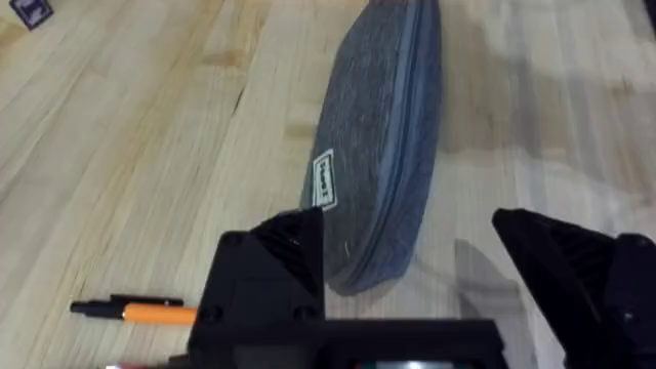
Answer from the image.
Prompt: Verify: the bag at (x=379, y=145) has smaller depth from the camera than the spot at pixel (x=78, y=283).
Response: yes

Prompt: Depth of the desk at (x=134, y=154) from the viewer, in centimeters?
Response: Depth: 28.2 cm.

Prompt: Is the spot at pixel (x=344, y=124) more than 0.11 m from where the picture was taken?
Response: yes

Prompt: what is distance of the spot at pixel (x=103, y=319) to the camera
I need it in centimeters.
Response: Approximately 22.7 cm.

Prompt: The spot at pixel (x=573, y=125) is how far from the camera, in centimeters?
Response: 31.3 cm from the camera.

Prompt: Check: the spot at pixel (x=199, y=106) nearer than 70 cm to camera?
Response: yes

